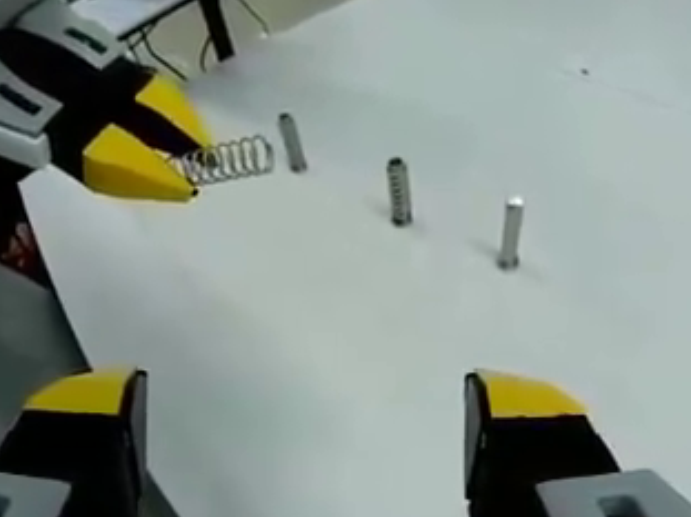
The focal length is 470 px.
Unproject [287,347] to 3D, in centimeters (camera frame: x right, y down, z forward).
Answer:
(-3.7, 6.0, 30.7)

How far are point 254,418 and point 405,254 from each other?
15.9cm

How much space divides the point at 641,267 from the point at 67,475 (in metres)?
0.348

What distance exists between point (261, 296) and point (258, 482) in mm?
140

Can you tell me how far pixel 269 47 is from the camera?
2.234ft

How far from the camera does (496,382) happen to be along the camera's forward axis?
0.346 ft

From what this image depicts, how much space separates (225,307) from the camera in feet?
1.106

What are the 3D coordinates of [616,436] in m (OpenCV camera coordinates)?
(0.154, 0.107, 0.223)

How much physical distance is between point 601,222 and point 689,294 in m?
0.095

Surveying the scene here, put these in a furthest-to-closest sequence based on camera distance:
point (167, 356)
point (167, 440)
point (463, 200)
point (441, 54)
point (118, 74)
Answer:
point (441, 54) > point (463, 200) > point (167, 356) > point (167, 440) > point (118, 74)

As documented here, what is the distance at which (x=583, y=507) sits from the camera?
0.059 meters

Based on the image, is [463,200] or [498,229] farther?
[463,200]

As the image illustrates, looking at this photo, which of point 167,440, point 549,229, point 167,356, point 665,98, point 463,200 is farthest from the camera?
point 665,98

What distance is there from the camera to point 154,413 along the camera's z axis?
281 millimetres

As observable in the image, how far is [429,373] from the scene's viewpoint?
27.8 centimetres

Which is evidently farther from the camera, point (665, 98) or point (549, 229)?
point (665, 98)

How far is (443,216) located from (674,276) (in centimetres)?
19.1

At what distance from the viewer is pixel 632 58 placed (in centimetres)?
49.2

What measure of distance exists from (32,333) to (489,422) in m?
0.368

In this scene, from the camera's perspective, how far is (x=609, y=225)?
327mm

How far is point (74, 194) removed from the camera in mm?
477

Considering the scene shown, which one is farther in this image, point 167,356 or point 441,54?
point 441,54

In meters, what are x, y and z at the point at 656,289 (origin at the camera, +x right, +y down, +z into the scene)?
(0.219, 0.032, 0.279)
